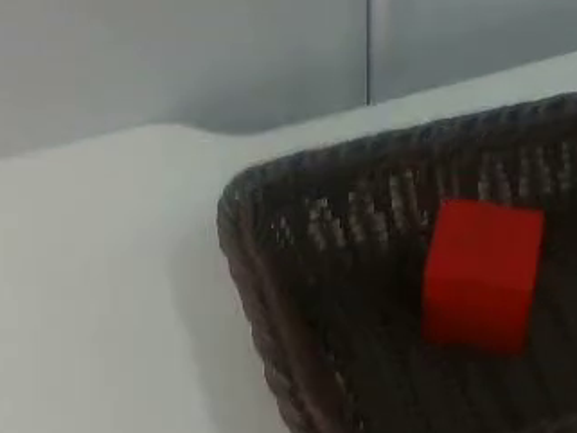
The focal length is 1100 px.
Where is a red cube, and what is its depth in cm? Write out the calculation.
Position in the image: (486, 243)
Edges: (469, 343), (492, 203)
Apparent size = √((492 - 469)² + (343 - 203)²) = 142 px
True size ≈ 6.6 cm
Distance from the camera = focal length · true size / apparent size = 1100 · 6.6 / 142 = 51.1 cm
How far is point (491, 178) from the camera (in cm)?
56.0
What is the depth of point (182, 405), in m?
0.52
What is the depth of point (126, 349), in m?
0.54
